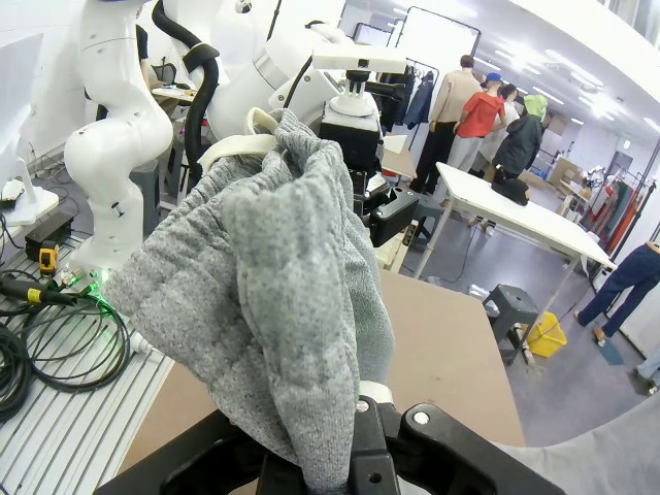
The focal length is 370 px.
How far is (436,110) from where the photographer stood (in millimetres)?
3852

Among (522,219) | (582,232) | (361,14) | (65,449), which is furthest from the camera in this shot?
(361,14)

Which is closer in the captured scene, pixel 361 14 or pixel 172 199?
pixel 172 199

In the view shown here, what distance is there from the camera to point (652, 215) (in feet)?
9.000

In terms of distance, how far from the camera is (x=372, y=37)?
22.101 feet

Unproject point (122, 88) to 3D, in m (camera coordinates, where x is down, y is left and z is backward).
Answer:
(-0.308, 0.379, -0.556)

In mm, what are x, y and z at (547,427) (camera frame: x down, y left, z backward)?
(956, -1219, -1706)

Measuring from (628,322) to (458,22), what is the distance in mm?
3794

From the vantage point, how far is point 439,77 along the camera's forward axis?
12.385ft

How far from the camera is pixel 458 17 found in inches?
168.63

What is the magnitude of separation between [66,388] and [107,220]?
322mm

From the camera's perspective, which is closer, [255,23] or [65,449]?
[65,449]

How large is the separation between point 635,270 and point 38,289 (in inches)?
136.91

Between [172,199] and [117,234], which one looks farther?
[172,199]

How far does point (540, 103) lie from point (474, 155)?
941 millimetres

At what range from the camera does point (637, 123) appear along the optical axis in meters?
4.083

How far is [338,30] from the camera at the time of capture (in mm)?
1867

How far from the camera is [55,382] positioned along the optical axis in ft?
1.657

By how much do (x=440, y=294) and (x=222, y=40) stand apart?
2.280 meters

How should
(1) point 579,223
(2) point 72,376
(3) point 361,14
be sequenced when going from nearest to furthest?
(2) point 72,376 < (1) point 579,223 < (3) point 361,14

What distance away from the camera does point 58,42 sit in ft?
6.664

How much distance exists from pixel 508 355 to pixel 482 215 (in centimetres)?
97.5

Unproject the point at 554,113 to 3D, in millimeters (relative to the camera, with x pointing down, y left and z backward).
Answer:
(-2371, -3682, -5067)
